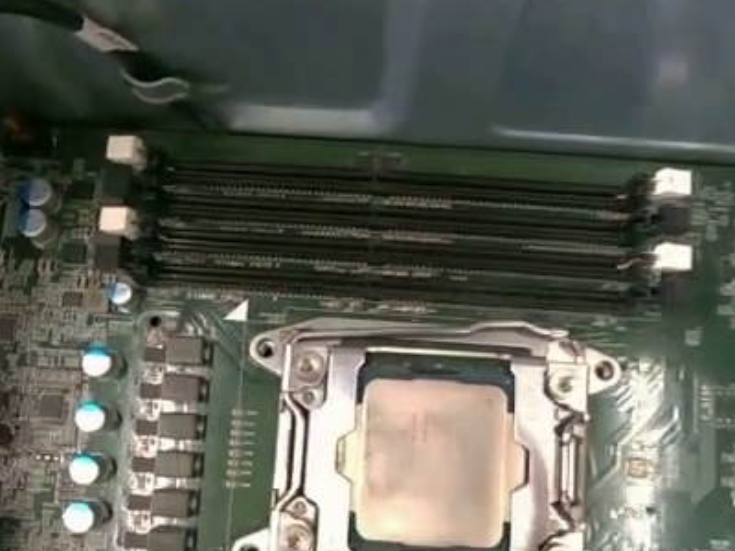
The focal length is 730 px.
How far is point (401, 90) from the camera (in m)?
0.19
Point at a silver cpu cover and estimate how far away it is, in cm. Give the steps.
Position in the image: (432, 438)
Endpoints: (276, 456), (581, 467)
Apparent size = sqrt((581 - 276)^2 + (467 - 456)^2) = 305 px
Physical size ≈ 8.1 cm
Distance from the camera = focal length * physical size / apparent size = 730 * 8.1 / 305 = 19.4 cm
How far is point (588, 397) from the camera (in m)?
0.20
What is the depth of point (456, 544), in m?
0.19
